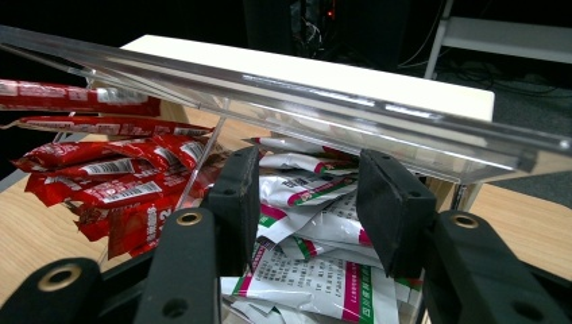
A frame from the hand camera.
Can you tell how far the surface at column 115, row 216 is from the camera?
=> around 14.7 cm
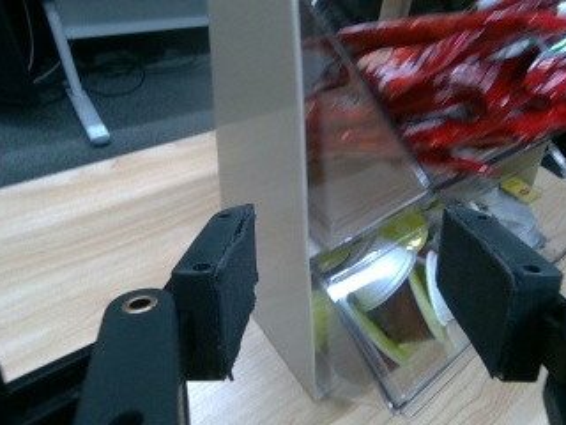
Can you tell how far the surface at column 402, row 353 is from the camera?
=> around 21.9 cm
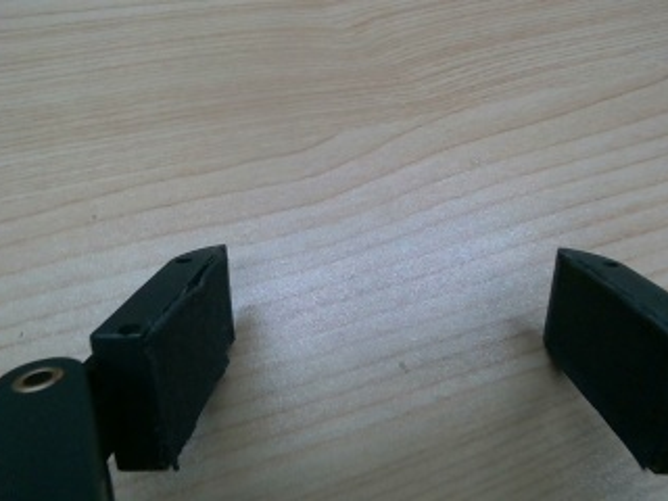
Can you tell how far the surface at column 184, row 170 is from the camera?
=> around 13.1 cm
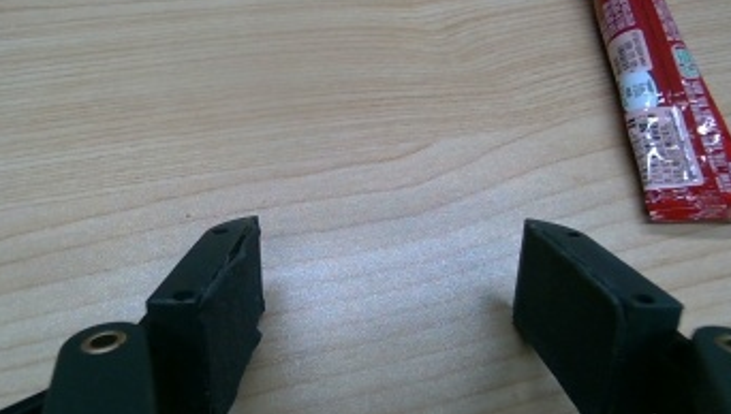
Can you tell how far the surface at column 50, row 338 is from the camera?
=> around 10.2 cm
